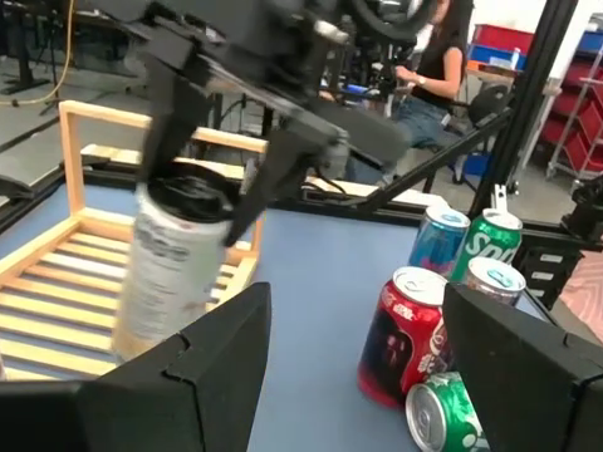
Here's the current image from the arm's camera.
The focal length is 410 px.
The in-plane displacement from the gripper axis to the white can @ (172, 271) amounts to 0.094 m to the left and 0.046 m down.
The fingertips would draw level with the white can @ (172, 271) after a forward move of 0.111 m.
